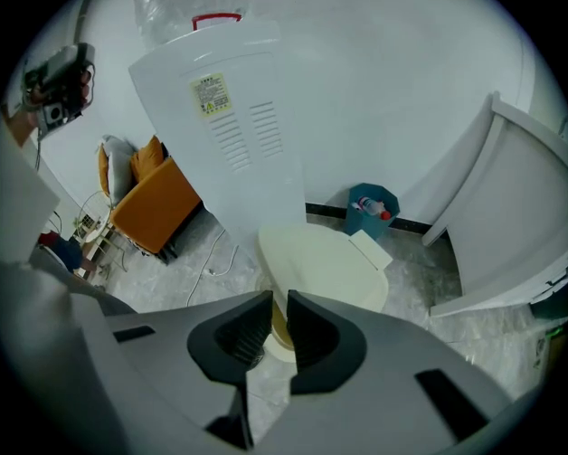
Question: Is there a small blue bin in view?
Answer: Yes.

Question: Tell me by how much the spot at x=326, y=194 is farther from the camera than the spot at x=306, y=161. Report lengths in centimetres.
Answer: 11.0 cm.

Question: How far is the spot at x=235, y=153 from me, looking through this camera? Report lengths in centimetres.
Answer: 25.9 cm.

